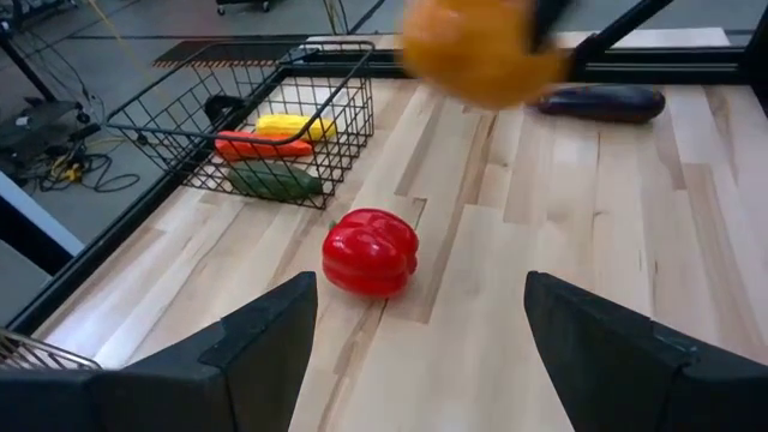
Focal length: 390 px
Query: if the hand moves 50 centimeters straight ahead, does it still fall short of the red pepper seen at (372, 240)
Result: no
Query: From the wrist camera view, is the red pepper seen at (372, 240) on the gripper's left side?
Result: yes
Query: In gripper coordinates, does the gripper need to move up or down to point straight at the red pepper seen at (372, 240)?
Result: down
